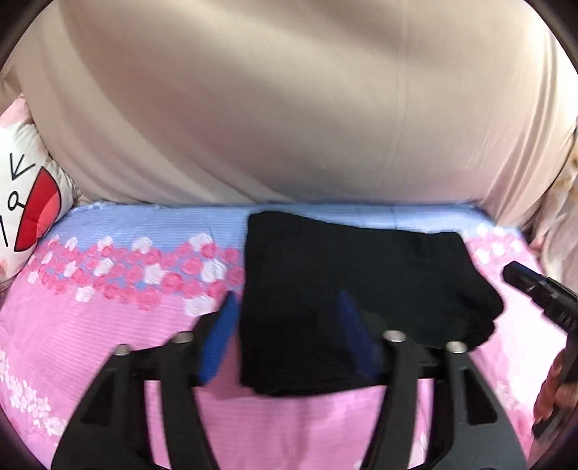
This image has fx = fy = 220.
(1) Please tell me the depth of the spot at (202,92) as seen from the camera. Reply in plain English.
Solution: The z-distance from the camera to the spot at (202,92) is 184 millimeters.
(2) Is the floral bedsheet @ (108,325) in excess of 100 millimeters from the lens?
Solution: yes
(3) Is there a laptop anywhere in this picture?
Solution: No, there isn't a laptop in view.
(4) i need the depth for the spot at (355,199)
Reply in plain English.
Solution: Relative to the camera, the spot at (355,199) sits at a depth of 352 millimeters.
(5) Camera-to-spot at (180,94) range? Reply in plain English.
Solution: The camera is separated from the spot at (180,94) by 186 millimeters.
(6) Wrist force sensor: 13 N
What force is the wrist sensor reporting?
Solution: The wrist sensor is reporting 13 N.
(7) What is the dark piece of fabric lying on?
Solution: It is lying on a pink and blue sheet with a floral pattern.
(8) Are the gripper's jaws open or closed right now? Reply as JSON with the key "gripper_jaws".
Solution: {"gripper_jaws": "open"}
